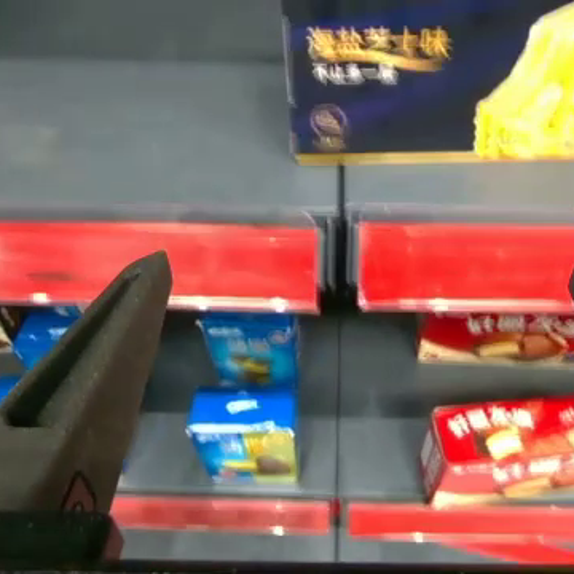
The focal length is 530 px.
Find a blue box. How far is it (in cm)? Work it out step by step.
Pixel: (241, 423)
Endpoints: (190, 436), (294, 436)
Span in the image = 294 - 190 = 104 px
Actual span ≈ 10.0 cm
Distance = focal length · actual span / span in the image = 530 · 10.0 / 104 = 51.0 cm
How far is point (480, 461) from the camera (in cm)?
49.9
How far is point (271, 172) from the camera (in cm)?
26.3
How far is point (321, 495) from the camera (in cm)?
58.4
